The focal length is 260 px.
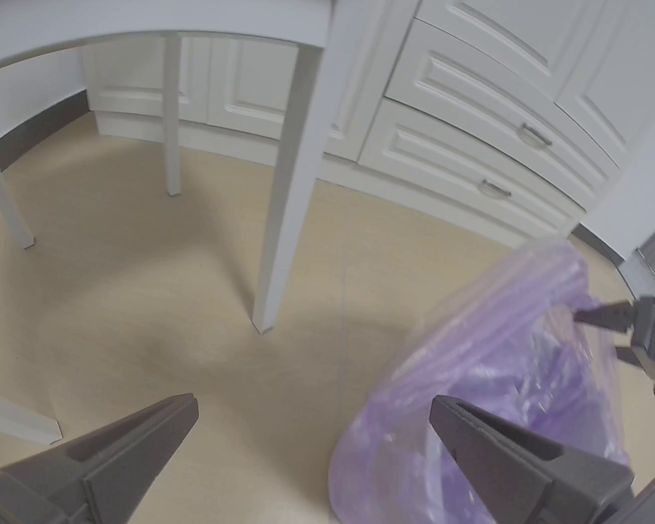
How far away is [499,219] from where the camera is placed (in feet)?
2.396

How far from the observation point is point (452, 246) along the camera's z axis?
691mm

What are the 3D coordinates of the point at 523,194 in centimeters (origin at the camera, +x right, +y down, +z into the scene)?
(58.1, -20.3, 65.4)

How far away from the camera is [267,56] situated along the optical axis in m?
0.466

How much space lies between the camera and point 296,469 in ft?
0.848

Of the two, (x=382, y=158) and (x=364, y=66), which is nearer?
(x=364, y=66)

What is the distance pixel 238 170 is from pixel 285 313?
426 mm

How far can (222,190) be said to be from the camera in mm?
560

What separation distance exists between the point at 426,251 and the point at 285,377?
1.534ft

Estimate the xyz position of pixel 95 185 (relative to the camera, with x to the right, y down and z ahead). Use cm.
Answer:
(-53.7, -18.5, 45.2)

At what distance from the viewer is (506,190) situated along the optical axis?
656 mm

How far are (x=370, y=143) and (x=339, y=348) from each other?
0.491 metres

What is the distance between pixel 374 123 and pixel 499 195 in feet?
1.396

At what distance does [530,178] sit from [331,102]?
0.749 metres

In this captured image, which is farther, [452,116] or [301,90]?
[452,116]

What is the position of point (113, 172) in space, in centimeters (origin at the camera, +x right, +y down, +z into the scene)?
(-52.5, -22.9, 49.8)

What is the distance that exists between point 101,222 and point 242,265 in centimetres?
31.3

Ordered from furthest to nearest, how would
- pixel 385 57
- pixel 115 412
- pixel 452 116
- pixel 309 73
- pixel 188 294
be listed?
pixel 452 116, pixel 385 57, pixel 188 294, pixel 115 412, pixel 309 73

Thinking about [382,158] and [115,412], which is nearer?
[115,412]

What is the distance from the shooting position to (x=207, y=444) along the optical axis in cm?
24.7

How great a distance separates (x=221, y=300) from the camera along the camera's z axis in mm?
383

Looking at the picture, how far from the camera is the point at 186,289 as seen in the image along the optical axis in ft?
1.229

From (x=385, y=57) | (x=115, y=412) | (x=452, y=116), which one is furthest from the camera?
(x=452, y=116)
